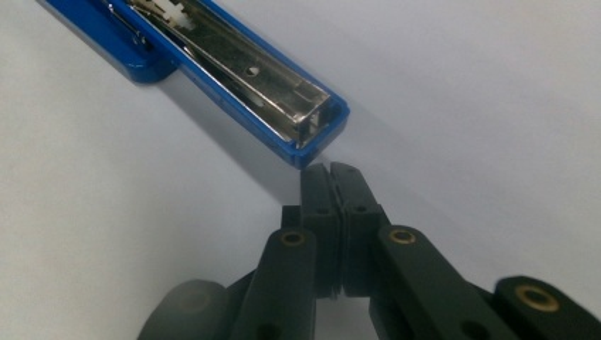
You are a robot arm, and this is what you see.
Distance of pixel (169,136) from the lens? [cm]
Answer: Approximately 12.6 cm.
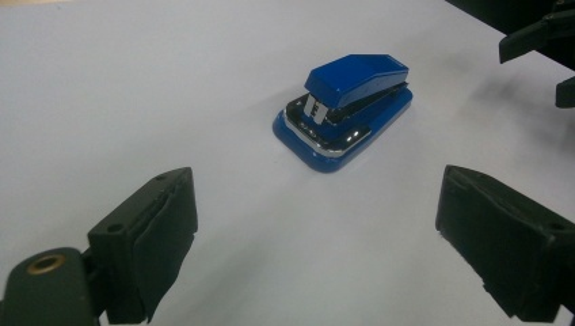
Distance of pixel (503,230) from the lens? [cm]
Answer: Approximately 6.9 cm.
